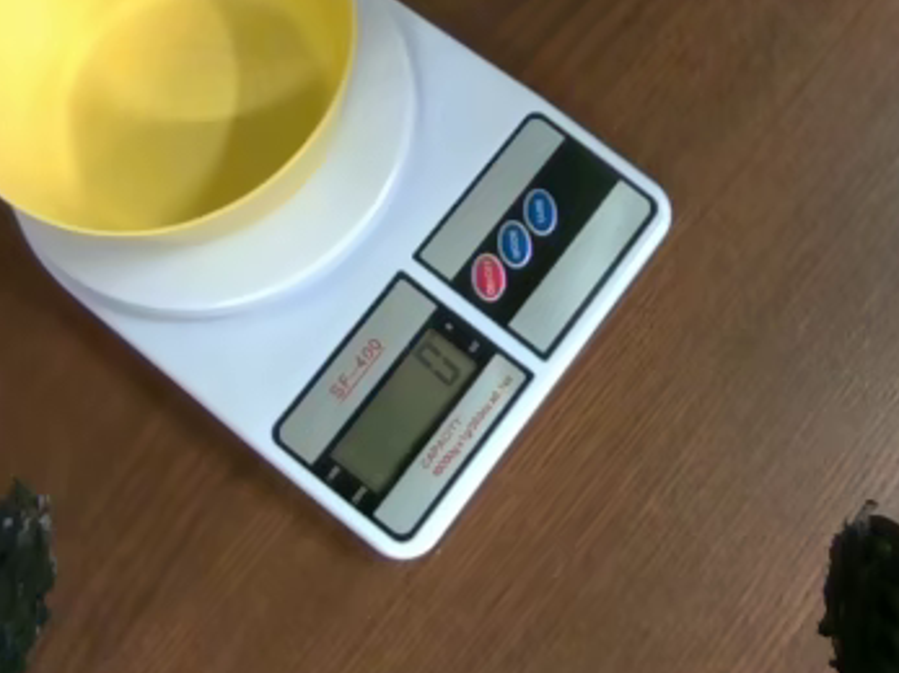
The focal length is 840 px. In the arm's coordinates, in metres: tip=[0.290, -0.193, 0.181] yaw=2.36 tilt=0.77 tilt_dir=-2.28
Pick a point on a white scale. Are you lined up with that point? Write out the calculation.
White scale: pixel (374, 330)
Going straight down, the gripper lands at: (490, 536)
Error right in the picture ≈ -0.037 m
Error up in the picture ≈ 0.064 m
Picture right, in the arm's axes = (cos(yaw), sin(yaw)) = (cos(2.36), sin(2.36)) = (-0.710, 0.704)
Picture up, in the arm's axes = (-sin(yaw), cos(yaw)) = (-0.704, -0.710)
Move = error right * picture right + error up * picture up = -0.037 * (-0.710, 0.704) + 0.064 * (-0.704, -0.710) = (-0.019, -0.071) m
New position = tip + move = (0.290, -0.193) + (-0.019, -0.071) = (0.271, -0.264) m
Distance to move = sqrt((-0.019)^2 + (-0.071)^2) = 0.073 m
Lined up (within 0.02 m)? 0.073 >= 0.02, so no
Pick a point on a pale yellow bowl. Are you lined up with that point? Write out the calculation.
Pale yellow bowl: pixel (154, 24)
Going straight down, the gripper lands at: (490, 536)
Error right in the picture ≈ -0.113 m
Error up in the picture ≈ 0.165 m
Picture right, in the arm's axes = (cos(yaw), sin(yaw)) = (cos(2.36), sin(2.36)) = (-0.710, 0.704)
Picture up, in the arm's axes = (-sin(yaw), cos(yaw)) = (-0.704, -0.710)
Move = error right * picture right + error up * picture up = -0.113 * (-0.710, 0.704) + 0.165 * (-0.704, -0.710) = (-0.036, -0.197) m
New position = tip + move = (0.290, -0.193) + (-0.036, -0.197) = (0.254, -0.390) m
Distance to move = sqrt((-0.036)^2 + (-0.197)^2) = 0.200 m
Lined up (within 0.02 m)? 0.200 >= 0.02, so no
